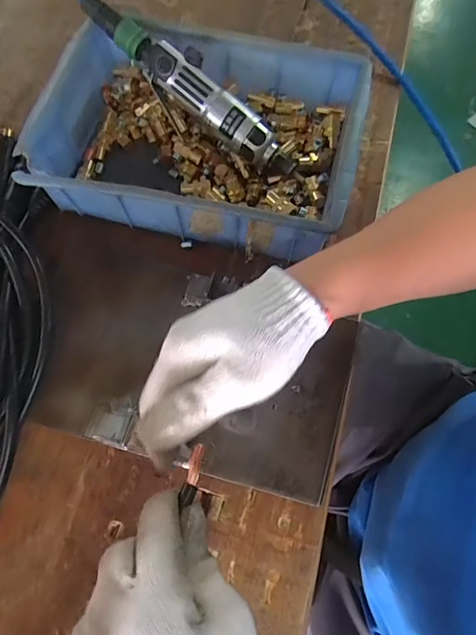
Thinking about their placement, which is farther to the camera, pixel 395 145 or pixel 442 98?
pixel 442 98

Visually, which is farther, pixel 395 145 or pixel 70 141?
pixel 395 145

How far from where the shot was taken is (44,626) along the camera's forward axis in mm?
319

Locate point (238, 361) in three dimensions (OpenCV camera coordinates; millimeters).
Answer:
(0, 27, 247)

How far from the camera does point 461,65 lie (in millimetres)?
1448

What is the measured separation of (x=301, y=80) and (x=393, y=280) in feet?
0.91

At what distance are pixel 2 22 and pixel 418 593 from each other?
779 mm

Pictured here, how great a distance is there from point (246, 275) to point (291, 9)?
15.66 inches

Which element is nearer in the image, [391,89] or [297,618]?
[297,618]

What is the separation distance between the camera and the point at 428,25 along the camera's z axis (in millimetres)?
1624

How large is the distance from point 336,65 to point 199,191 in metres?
0.18

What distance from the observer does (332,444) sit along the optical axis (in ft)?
1.19

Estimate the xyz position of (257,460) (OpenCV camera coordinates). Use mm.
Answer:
(16, 121, 353)

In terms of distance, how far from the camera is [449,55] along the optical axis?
147.4 cm

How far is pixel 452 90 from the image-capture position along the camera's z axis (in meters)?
1.46

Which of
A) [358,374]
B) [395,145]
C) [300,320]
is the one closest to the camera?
[300,320]

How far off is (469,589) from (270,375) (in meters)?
0.19

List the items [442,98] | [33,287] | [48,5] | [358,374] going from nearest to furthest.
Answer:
[33,287] → [358,374] → [48,5] → [442,98]

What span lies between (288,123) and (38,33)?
35.5 centimetres

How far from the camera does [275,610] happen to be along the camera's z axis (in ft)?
1.07

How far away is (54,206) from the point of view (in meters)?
0.45

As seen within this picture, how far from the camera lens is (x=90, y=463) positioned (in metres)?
0.36

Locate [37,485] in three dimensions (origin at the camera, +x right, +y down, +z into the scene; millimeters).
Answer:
(-171, 144, 358)
